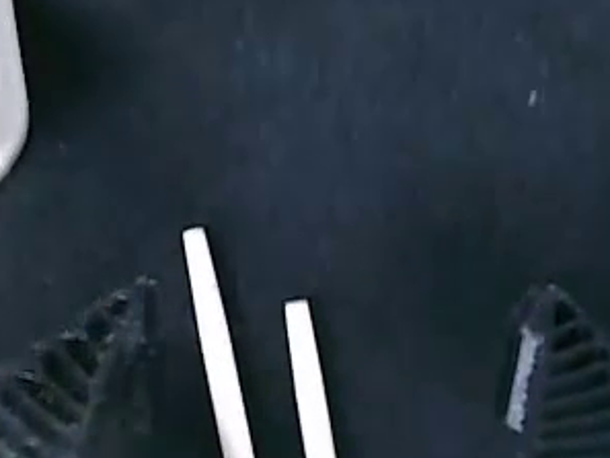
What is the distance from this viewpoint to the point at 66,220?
183 mm

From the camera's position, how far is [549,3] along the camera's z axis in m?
0.181

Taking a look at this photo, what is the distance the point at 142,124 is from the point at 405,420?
0.076 meters

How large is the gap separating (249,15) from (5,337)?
8.1cm

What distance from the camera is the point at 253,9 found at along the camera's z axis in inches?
7.25

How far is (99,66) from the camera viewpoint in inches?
7.27

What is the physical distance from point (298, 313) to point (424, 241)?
27 mm

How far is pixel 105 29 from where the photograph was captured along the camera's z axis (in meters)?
0.185

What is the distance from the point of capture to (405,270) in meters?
0.179

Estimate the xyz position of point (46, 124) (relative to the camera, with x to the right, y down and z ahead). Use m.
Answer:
(-0.052, -0.021, 0.184)

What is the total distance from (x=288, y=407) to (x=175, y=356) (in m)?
0.024

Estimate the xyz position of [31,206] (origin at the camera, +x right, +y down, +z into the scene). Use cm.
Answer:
(-5.5, -0.4, 18.3)

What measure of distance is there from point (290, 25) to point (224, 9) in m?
0.014

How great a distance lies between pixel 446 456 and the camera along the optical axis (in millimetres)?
176

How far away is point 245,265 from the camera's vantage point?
18.0 centimetres

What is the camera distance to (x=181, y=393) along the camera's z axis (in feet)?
0.588

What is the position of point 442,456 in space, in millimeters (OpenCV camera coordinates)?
(25, 42, 176)
